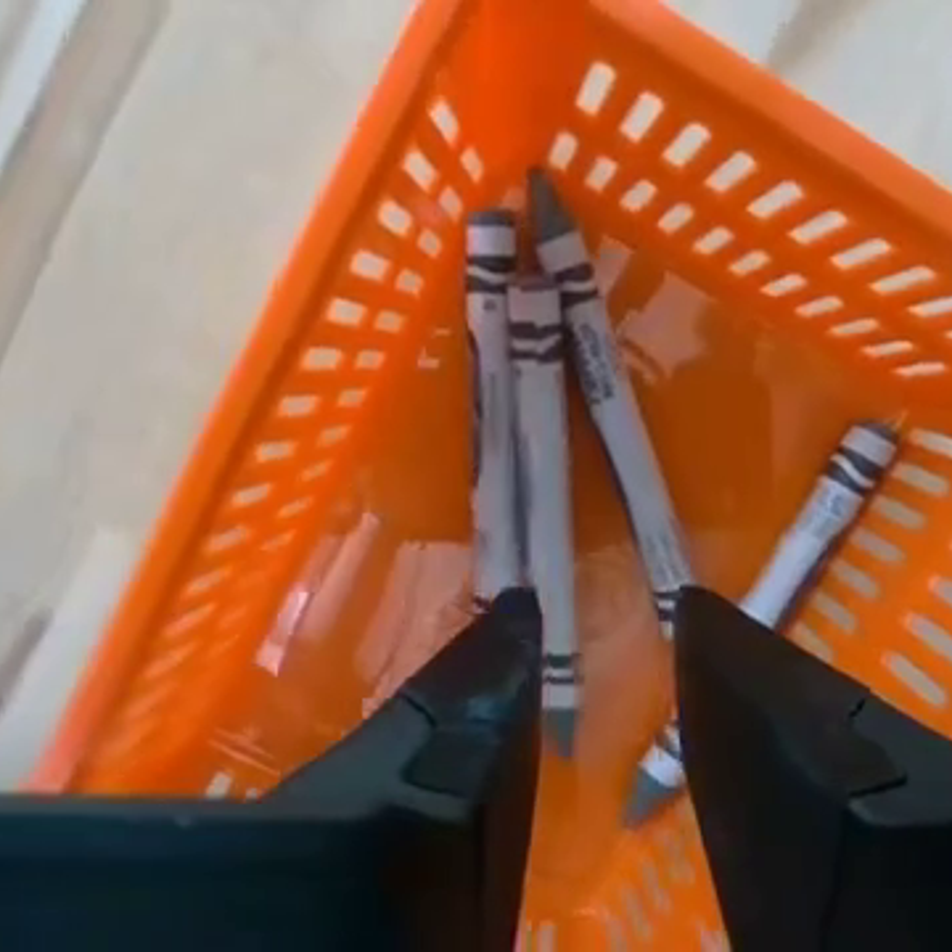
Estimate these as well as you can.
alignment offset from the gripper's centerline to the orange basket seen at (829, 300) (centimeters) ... 3.6 right / 3.6 up
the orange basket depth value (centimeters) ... 13.6
